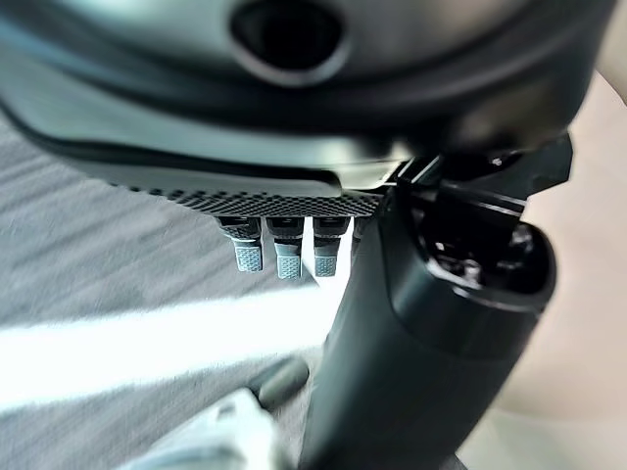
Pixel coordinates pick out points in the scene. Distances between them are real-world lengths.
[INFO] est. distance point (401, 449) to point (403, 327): 4 cm
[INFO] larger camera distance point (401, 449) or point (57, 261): Point (57, 261)
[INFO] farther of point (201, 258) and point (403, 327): Point (201, 258)
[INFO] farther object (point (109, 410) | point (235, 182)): Point (109, 410)
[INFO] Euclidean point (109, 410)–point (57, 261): 30 cm
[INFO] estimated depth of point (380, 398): 6 cm
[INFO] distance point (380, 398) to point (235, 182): 6 cm
